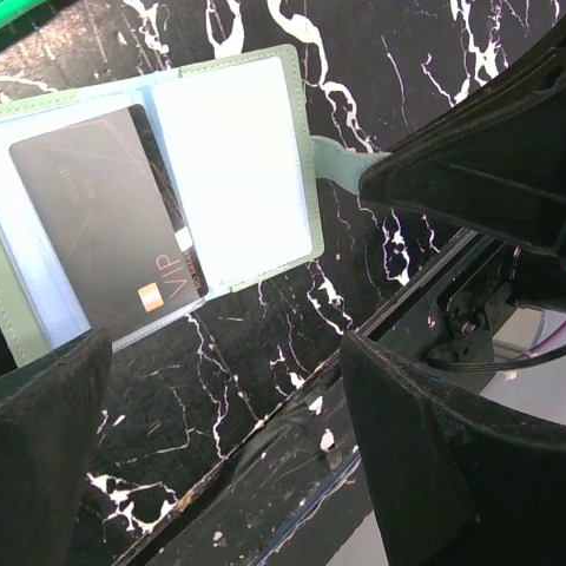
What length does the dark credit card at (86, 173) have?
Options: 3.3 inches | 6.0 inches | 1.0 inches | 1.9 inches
3.3 inches
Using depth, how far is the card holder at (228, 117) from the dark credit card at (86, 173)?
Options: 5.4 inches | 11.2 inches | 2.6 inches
2.6 inches
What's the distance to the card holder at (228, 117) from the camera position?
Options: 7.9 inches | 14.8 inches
7.9 inches
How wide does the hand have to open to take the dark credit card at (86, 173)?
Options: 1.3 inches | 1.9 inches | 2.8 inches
1.9 inches
